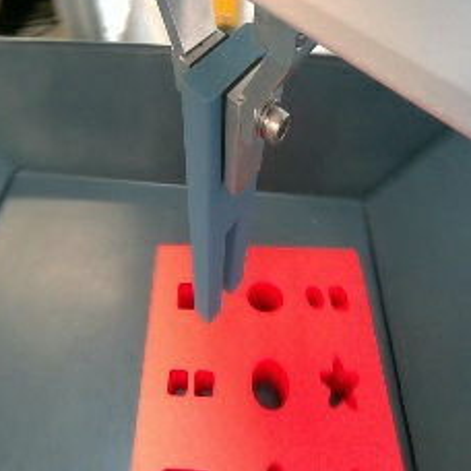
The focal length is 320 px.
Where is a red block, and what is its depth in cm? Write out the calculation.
Location: (286, 385)
Opposite edges: (145, 366), (381, 366)
Size in the image = 381 - 145 = 236 px
True size ≈ 22.6 cm
Distance = focal length * true size / size in the image = 320 * 22.6 / 236 = 30.6 cm
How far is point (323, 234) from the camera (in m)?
0.440
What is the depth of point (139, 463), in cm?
27.3
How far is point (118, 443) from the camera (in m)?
0.325
